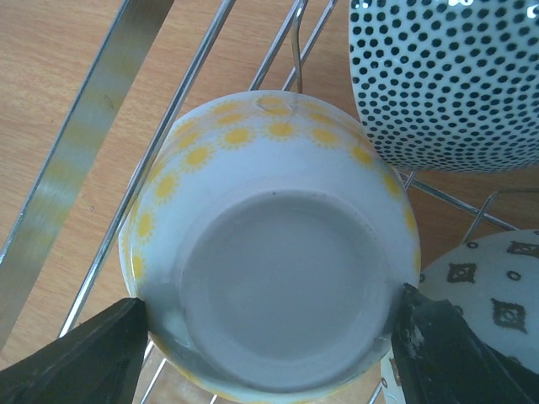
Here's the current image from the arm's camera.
Looking at the yellow-flowered bowl @ (270,243), how wide is it (cm)? Number only.
Answer: 7.9
